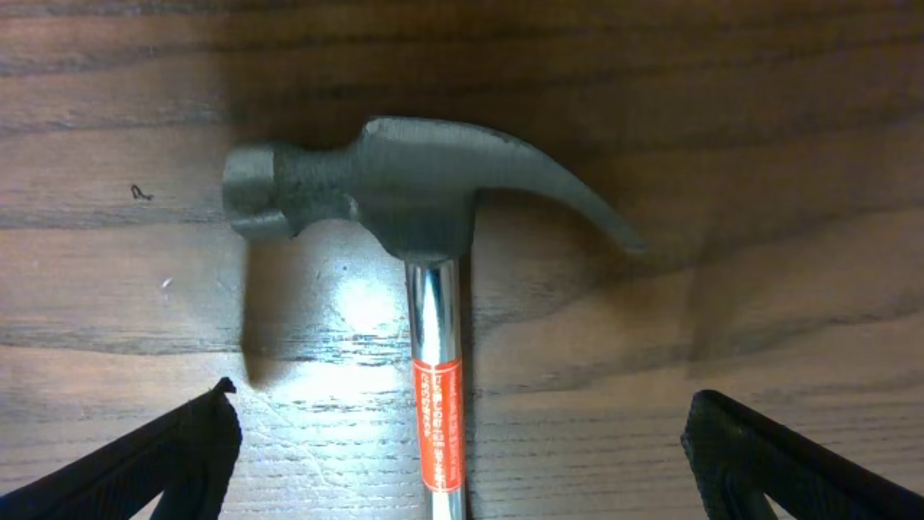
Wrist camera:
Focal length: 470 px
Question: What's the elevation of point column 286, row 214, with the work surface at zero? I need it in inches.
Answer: It's 0.6in up.

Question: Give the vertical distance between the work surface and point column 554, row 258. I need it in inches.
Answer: Its height is 0.0in.

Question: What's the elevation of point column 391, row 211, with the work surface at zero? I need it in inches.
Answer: Its height is 0.6in.

